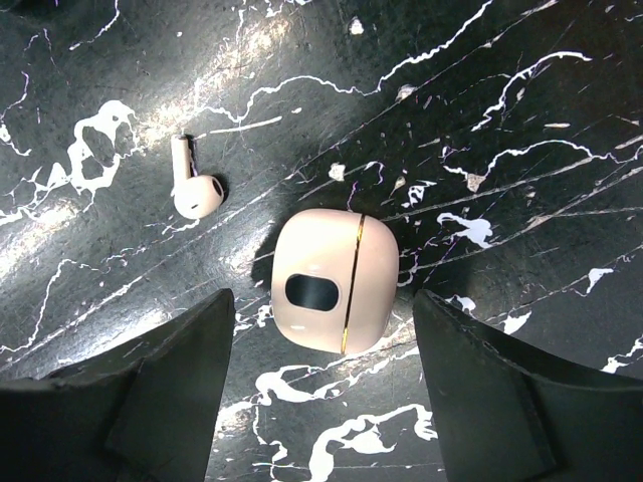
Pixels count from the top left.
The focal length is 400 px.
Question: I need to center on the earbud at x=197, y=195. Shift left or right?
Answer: left

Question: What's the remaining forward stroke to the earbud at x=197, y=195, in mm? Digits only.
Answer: 27

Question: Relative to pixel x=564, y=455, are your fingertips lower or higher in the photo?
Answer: higher

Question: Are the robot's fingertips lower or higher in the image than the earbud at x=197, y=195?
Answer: lower

